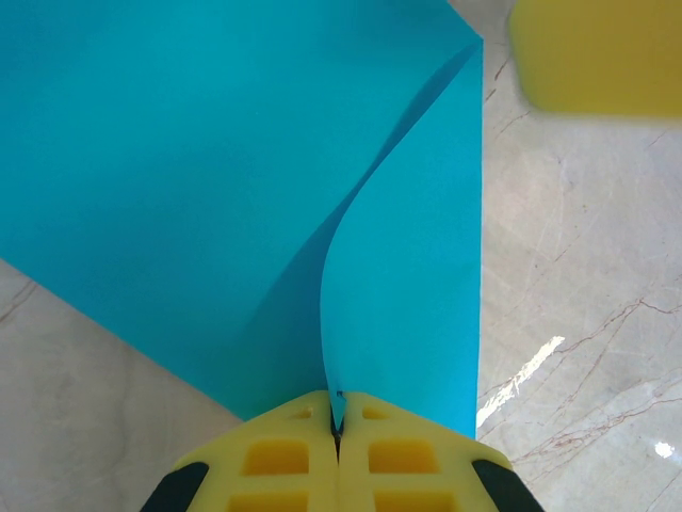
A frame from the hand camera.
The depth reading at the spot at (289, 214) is 0.085 m.
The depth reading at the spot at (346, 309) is 0.092 m.
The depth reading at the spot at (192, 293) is 0.080 m.
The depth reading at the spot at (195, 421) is 0.085 m.
